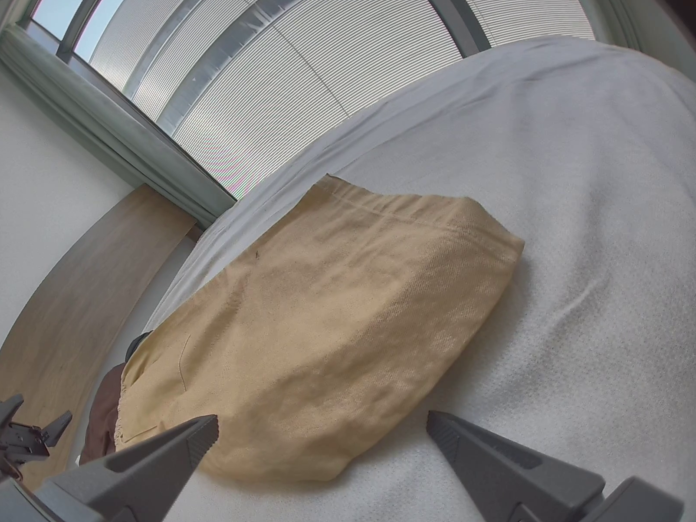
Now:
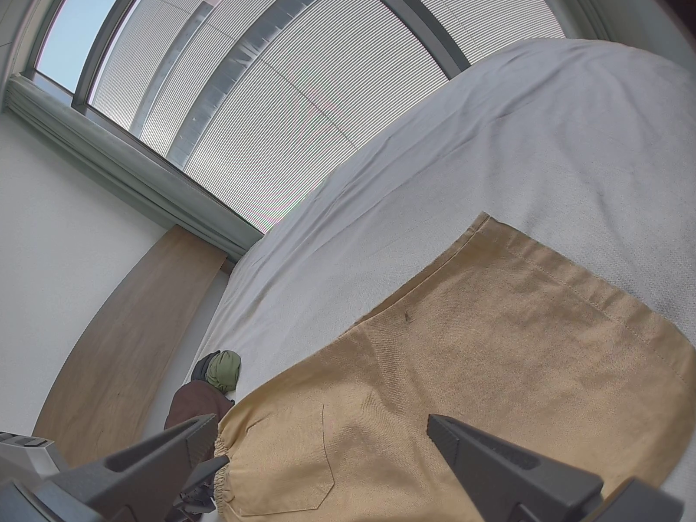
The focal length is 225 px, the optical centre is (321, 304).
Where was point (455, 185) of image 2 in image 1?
[462, 140]
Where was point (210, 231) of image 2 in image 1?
[180, 193]
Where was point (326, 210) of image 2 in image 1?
[297, 174]
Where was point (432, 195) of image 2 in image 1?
[427, 150]
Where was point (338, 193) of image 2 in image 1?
[315, 157]
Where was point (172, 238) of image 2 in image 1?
[138, 197]
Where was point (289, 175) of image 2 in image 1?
[271, 139]
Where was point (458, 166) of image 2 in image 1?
[468, 121]
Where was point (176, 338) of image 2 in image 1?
[127, 309]
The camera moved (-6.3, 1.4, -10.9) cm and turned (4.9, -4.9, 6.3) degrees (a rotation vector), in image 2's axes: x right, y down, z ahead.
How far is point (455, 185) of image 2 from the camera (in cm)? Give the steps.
Match in image 1: (462, 140)
Lens distortion: too large to triangulate
Depth ≈ 27.8 cm
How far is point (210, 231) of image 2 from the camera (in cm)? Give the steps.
Match in image 1: (180, 193)
Lens distortion: too large to triangulate
Depth ≈ 123.2 cm
